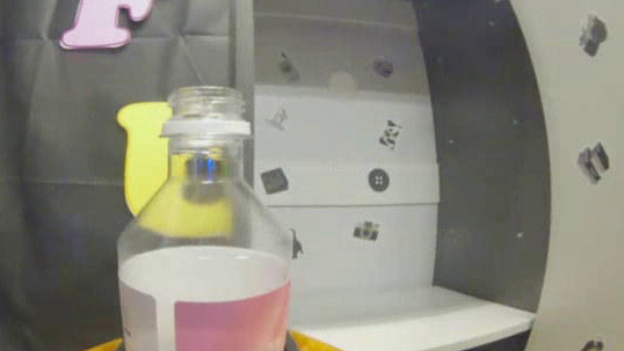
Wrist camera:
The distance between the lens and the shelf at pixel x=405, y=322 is 44.8 centimetres.
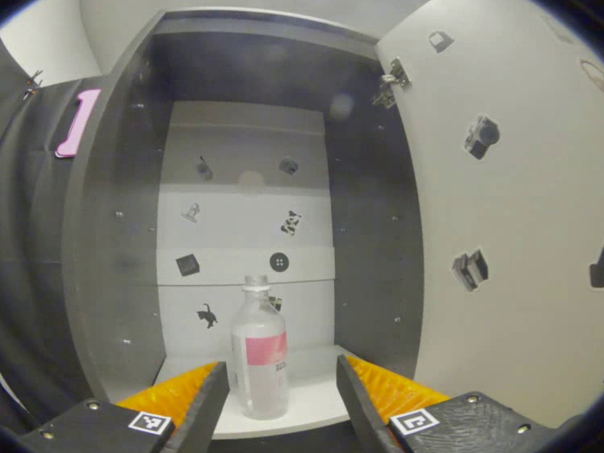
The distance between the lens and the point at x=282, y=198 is 55.6 centimetres.
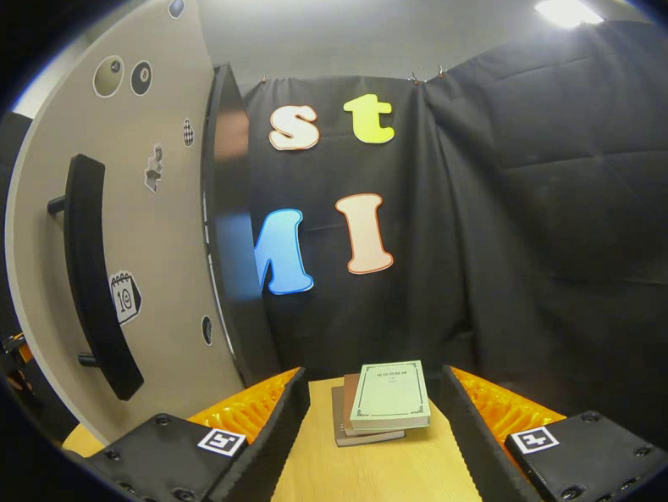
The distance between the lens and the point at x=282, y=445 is 8.3 centimetres.
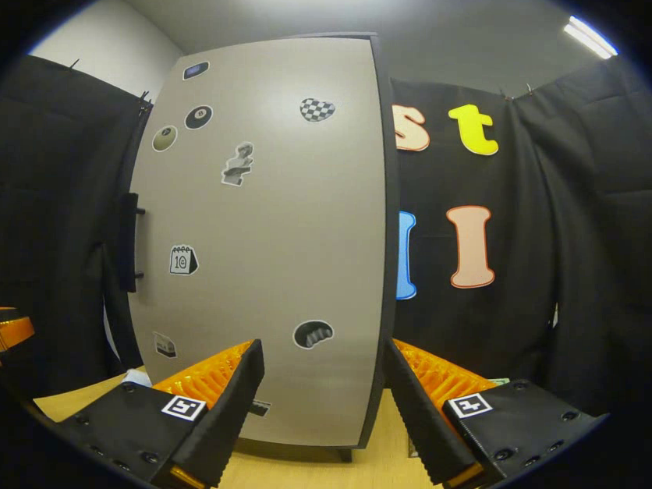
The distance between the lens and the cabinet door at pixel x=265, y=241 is 29.8 centimetres.
